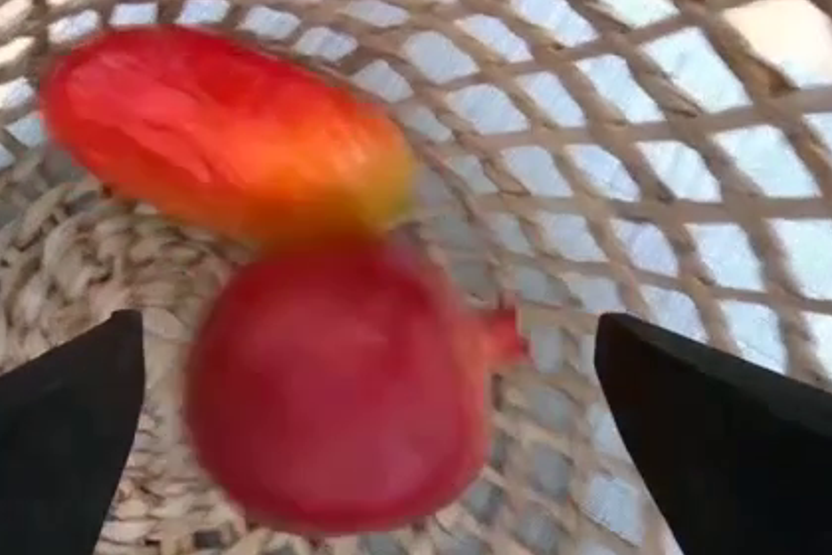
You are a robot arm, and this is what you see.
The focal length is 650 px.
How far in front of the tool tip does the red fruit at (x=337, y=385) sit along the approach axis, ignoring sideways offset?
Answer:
4.2 centimeters
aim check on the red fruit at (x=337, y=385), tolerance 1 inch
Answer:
no
